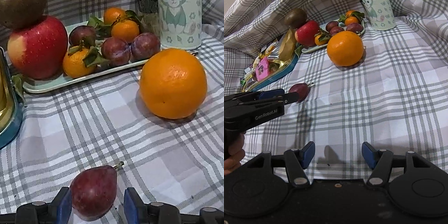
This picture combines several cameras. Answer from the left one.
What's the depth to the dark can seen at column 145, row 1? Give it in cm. The camera is 34.8 cm from the dark can seen at column 145, row 1.
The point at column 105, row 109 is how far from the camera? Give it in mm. Maybe 260 mm.
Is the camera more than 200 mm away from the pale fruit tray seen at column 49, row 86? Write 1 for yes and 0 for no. 1
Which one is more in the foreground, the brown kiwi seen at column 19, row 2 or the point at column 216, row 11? The brown kiwi seen at column 19, row 2, it seems.
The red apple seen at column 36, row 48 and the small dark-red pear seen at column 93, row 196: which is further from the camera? the red apple
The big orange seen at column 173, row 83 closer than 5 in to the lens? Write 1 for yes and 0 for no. 0
